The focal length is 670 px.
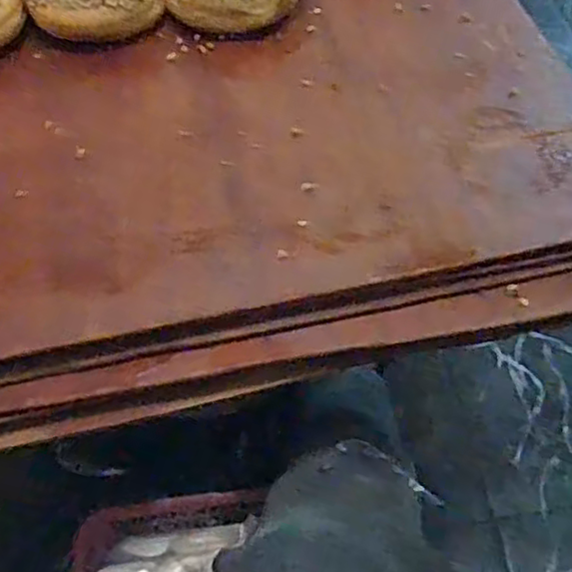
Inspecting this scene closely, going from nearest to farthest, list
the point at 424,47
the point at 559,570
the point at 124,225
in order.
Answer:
the point at 124,225
the point at 424,47
the point at 559,570

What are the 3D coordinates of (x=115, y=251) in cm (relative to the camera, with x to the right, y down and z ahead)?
(-9.1, -1.9, 36.0)

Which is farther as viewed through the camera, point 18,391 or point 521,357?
point 521,357

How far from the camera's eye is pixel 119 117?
1.340 feet

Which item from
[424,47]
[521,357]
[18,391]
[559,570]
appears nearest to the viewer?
[18,391]

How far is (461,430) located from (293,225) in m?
0.486

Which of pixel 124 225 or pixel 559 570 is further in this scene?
pixel 559 570

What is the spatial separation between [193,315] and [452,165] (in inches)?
7.06

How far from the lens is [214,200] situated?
37.5 cm

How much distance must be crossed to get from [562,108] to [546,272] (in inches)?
5.18

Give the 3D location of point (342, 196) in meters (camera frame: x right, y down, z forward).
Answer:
(0.033, -0.052, 0.377)

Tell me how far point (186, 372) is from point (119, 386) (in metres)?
0.034

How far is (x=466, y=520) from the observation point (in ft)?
2.355

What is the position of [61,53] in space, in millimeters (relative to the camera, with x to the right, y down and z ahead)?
(-149, -155, 438)

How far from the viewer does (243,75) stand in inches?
16.76

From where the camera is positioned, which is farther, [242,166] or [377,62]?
[377,62]

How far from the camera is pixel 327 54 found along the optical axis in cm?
44.1

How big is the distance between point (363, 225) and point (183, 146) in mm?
118

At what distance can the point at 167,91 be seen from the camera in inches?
16.50

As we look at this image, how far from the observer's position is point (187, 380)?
1.128 ft

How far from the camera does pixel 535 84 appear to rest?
0.431 metres

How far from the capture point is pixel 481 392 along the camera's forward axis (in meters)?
0.781

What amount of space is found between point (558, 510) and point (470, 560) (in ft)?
0.356
